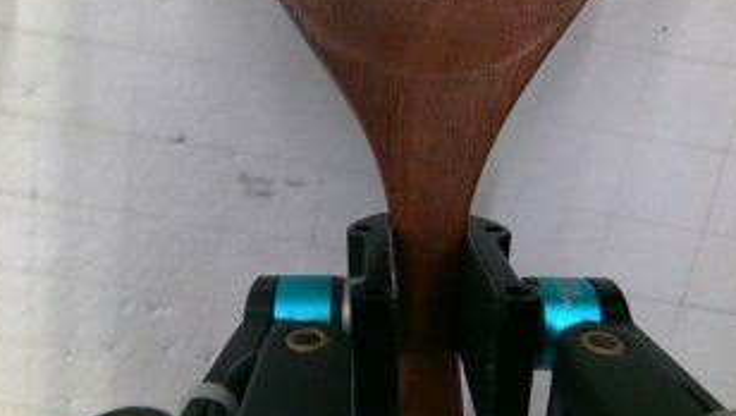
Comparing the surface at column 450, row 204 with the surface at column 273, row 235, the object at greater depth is the surface at column 273, row 235.
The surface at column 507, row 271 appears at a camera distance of 0.074m.
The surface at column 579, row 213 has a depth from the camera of 0.128m.
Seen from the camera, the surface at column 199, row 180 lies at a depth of 0.129m.
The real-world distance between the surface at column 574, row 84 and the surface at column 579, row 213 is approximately 0.031m.
